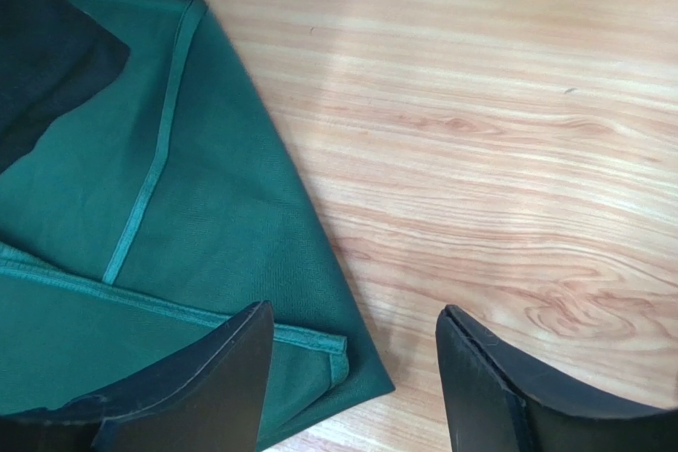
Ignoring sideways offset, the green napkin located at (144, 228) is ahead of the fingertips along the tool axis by 10.3cm.
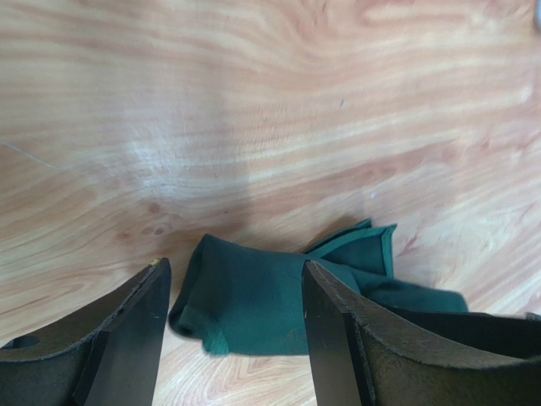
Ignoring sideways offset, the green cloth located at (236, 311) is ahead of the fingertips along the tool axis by 0.6cm.
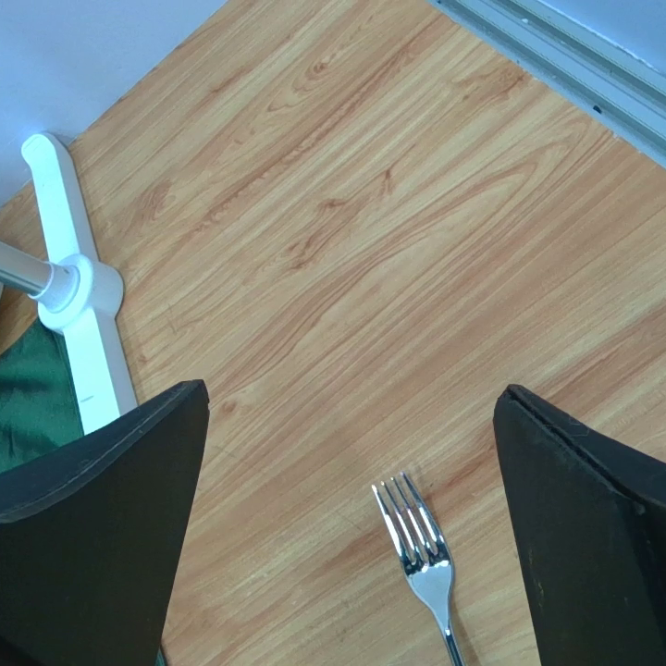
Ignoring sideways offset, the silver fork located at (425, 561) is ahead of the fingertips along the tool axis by 0.9cm.
